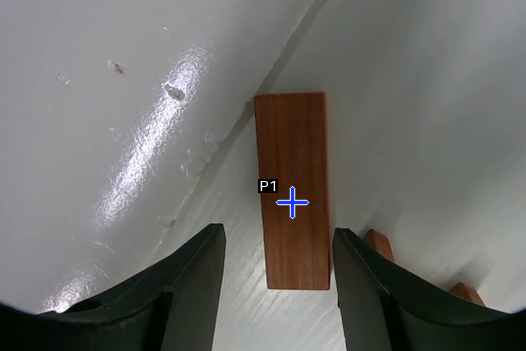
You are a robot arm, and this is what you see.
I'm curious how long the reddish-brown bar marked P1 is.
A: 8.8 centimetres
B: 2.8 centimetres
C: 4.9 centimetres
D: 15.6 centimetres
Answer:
A
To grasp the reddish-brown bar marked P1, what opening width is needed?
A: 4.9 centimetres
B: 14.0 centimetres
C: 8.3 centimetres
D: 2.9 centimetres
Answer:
D
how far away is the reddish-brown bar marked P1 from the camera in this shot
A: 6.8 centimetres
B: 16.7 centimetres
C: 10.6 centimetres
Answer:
B
